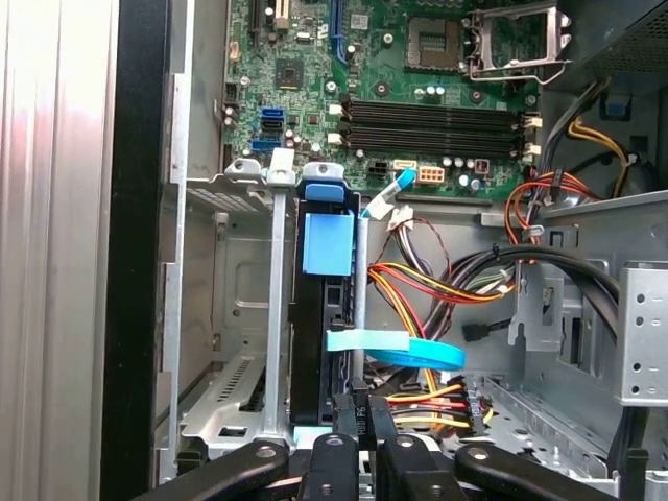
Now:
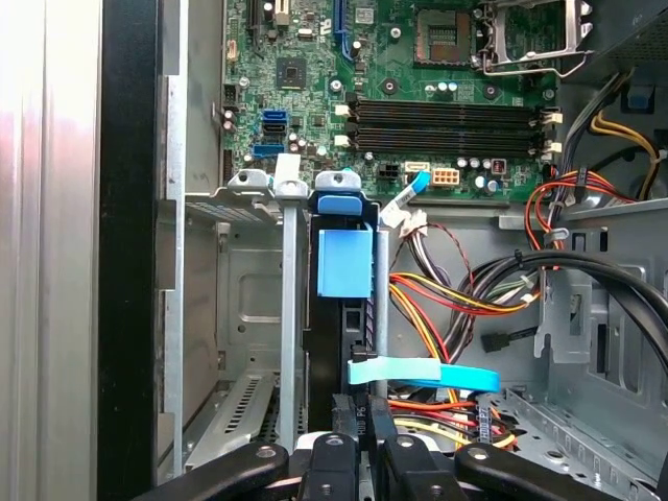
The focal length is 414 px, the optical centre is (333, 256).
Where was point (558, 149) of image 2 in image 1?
[538, 152]
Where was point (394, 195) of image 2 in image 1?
[381, 190]
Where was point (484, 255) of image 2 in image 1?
[466, 249]
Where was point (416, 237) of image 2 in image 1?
[403, 230]
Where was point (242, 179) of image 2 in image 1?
[238, 167]
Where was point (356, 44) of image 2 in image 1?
[350, 48]
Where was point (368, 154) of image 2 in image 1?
[360, 152]
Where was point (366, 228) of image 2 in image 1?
[349, 213]
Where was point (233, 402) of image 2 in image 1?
[226, 377]
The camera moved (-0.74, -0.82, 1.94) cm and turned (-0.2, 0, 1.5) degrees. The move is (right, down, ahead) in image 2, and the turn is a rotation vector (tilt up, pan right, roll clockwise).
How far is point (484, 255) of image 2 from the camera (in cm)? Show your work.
Match in image 1: (466, 249)
Lens distortion: small
Without the rotation = (466, 249) rotated by (0.2, 0, -1.5) degrees = (466, 244)
Shift in x = 466 − 484 = -18 px
Pixels from centre = 466 − 333 = 133 px
Depth = (focal length × move right − pixels from centre × move ahead) / shift = (414 × (-0.74) − 133 × 1.94) / (-18) = (-306.36 − 258.02) / (-18) = -564.38 / (-18) = 31.4 cm
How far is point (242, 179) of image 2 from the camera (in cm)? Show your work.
Match in image 1: (238, 167)
Lens distortion: small
Without the rotation = (238, 167) rotated by (0.2, 0, -1.5) degrees = (236, 168)
Shift in y = 168 − 179 = -11 px
Pixels from centre = 168 − 256 = -88 px
Depth = (focal length × move down − pixels from centre × move ahead) / shift = (414 × (-0.82) − (-88) × 1.94) / (-11) = (-339.48 − (-170.72)) / (-11) = -168.76 / (-11) = 15.3 cm
